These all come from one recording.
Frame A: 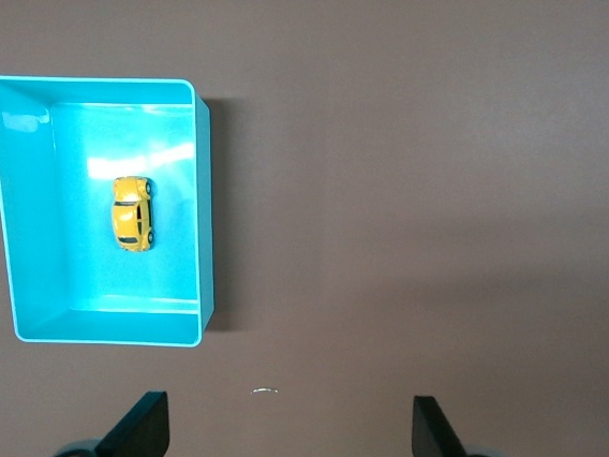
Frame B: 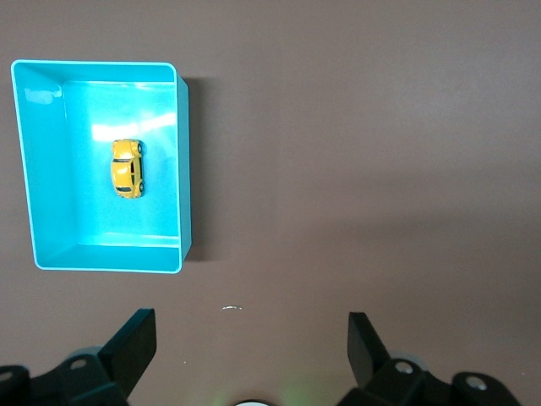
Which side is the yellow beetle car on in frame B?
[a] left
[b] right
a
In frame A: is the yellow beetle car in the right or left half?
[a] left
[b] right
a
